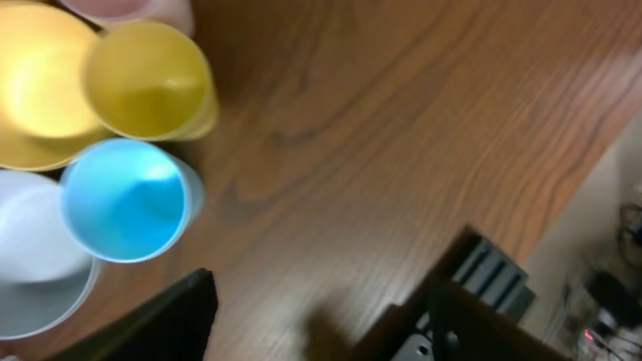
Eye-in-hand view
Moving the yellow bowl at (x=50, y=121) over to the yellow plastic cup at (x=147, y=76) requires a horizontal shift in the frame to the right.
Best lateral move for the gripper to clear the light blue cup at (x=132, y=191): right.
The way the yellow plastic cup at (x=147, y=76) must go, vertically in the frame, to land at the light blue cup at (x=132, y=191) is down.
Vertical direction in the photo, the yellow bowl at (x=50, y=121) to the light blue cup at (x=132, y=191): down.
